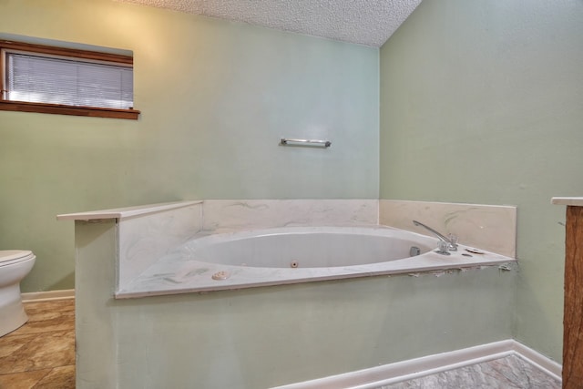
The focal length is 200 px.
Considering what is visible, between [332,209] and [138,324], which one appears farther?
[332,209]

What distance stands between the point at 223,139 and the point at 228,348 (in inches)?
52.1

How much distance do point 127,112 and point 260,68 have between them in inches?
39.7

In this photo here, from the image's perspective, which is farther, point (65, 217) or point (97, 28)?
point (97, 28)

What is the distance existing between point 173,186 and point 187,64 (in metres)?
0.91

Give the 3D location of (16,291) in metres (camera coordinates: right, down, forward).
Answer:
(-1.44, 0.51, 1.06)

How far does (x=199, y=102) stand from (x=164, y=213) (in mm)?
969

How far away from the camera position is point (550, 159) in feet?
2.59

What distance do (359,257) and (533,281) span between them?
0.79 m

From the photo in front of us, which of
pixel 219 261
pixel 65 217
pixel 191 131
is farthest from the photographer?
pixel 191 131

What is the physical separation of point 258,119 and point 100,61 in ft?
3.83

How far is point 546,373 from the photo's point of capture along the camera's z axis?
2.57ft

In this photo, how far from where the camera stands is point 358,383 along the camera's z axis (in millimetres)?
717

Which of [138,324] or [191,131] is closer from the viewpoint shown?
[138,324]

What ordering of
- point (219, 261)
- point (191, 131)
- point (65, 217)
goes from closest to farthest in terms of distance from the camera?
1. point (65, 217)
2. point (219, 261)
3. point (191, 131)

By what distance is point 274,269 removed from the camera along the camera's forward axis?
2.50 ft

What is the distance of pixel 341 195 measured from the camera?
1.74 metres

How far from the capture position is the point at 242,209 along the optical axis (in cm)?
157

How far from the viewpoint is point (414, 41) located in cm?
144

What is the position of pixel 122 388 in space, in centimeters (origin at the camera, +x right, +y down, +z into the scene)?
(-50, 57, 59)

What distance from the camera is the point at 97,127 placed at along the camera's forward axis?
1368 millimetres

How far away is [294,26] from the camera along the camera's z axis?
5.16 ft

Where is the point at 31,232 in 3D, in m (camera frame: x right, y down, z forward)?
(-1.68, 0.25, 1.30)
